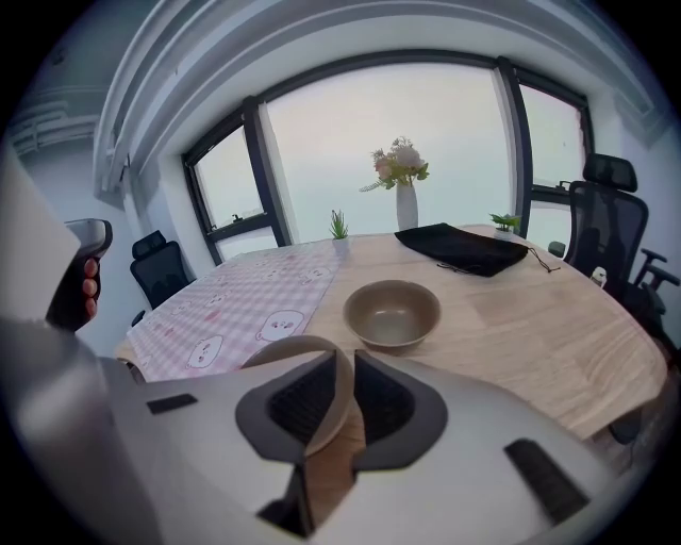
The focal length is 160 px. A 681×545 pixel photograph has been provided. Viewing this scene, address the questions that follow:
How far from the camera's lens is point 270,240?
1201 mm

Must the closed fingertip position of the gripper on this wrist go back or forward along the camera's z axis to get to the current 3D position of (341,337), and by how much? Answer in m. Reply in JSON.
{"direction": "forward", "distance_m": 0.112}

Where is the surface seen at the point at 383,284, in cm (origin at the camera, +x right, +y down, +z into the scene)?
(5.7, 1.9, 23.3)

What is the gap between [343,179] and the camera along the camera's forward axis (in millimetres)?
939

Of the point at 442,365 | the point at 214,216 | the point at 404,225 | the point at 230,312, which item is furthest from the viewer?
the point at 214,216

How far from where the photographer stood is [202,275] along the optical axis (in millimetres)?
1278

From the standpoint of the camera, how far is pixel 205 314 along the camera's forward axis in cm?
33.3

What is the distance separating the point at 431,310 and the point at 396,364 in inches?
4.99

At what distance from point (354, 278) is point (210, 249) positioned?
1739 millimetres

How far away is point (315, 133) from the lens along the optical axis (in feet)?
2.702

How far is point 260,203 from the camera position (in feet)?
3.667

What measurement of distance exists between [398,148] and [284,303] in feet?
1.830

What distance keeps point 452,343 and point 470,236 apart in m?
0.432

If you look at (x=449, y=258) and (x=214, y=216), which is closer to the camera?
(x=449, y=258)

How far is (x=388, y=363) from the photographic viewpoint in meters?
0.080

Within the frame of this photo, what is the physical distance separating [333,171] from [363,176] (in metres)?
0.194

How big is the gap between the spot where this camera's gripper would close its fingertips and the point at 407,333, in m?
0.128

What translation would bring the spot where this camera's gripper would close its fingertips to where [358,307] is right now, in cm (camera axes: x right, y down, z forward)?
(2.5, -0.4, 11.2)

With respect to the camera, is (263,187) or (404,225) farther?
(263,187)

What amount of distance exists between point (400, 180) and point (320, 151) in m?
0.716

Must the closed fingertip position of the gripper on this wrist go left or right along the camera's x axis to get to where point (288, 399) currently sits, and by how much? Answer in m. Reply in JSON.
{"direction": "left", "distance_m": 0.017}

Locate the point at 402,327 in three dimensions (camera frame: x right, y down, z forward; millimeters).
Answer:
(78, 75, 205)

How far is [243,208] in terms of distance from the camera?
3.823 feet

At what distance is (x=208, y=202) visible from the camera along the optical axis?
120.7 centimetres

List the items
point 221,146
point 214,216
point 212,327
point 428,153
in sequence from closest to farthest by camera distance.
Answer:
point 212,327 < point 428,153 < point 221,146 < point 214,216

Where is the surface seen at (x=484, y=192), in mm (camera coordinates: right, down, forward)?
(879, -503, 756)
